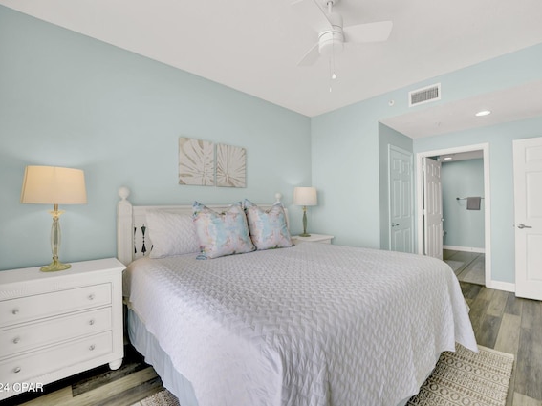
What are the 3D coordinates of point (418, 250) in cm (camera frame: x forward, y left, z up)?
(411, -238, -77)

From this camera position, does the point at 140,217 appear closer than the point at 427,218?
Yes

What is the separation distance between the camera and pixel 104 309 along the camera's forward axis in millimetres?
1882

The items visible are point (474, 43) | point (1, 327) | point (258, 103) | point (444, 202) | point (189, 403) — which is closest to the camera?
point (189, 403)

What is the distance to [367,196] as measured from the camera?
3500 mm

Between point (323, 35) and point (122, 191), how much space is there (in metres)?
2.02

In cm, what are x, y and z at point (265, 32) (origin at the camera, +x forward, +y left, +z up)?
(216, 4, 141)

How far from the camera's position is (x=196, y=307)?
120cm

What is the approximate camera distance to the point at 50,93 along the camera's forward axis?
208 cm

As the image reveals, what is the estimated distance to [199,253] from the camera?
7.57 ft

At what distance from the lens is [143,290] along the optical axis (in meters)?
1.79

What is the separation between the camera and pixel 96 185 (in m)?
2.26

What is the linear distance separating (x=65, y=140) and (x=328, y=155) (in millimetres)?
3140

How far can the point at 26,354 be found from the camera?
1.63 metres

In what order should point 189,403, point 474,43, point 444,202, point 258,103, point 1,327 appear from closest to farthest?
point 189,403 < point 1,327 < point 474,43 < point 258,103 < point 444,202

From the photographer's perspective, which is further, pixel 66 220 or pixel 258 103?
pixel 258 103

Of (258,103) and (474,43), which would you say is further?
(258,103)

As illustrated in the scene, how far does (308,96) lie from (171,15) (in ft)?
6.14

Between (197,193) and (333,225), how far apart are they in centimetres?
208

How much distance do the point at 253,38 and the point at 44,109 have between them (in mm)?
1738

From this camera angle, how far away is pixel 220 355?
3.19ft

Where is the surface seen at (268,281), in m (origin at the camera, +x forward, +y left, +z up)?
(1.51, 0.01, -0.45)

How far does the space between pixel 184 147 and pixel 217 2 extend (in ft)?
4.40
